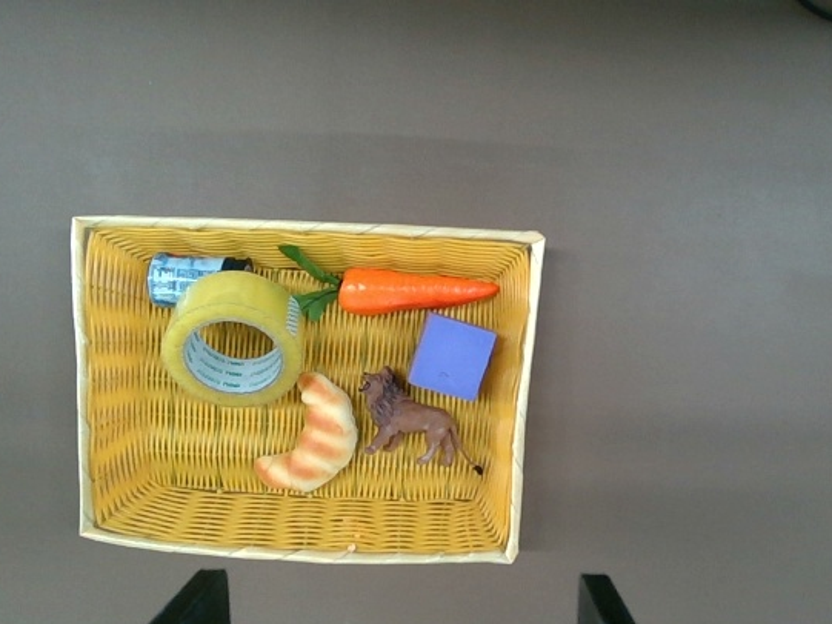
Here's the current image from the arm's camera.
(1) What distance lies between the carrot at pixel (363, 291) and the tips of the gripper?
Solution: 38.7 centimetres in a straight line.
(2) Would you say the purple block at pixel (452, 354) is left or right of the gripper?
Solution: right
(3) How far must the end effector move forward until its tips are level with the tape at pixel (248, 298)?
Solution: Something like 32.3 centimetres.
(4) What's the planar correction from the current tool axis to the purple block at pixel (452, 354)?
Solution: In the gripper's own frame, pointing the fingers straight at the purple block at pixel (452, 354) calls for a shift of 1.8 centimetres to the right and 3.4 centimetres up.
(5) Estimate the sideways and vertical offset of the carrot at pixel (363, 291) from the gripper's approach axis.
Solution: The alignment correction needed for the carrot at pixel (363, 291) in the gripper's own frame is 6.0 centimetres to the left and 8.8 centimetres up.
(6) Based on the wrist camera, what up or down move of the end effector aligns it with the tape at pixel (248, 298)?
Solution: The tape at pixel (248, 298) is 8.1 centimetres up.
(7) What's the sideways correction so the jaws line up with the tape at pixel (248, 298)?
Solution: Maybe 14.6 centimetres to the left.
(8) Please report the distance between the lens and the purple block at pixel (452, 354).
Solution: The camera is 50.6 centimetres from the purple block at pixel (452, 354).
